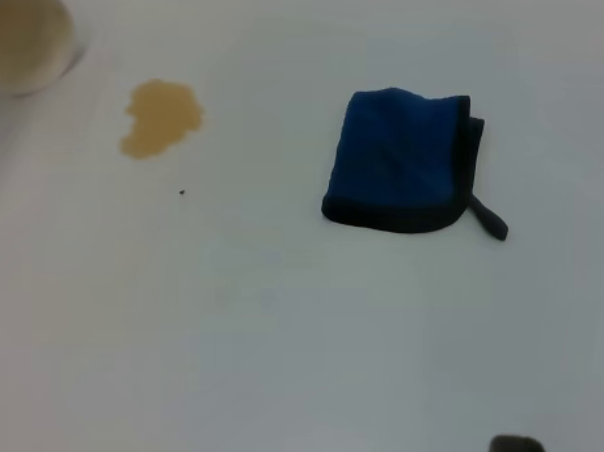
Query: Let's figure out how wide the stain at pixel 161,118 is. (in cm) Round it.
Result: 6 cm.
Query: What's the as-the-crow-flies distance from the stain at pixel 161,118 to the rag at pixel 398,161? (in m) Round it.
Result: 0.20 m.
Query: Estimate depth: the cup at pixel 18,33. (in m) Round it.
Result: 0.64 m.
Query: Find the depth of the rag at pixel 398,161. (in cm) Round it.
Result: 59 cm.
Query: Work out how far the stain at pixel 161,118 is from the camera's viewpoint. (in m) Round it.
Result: 0.64 m.
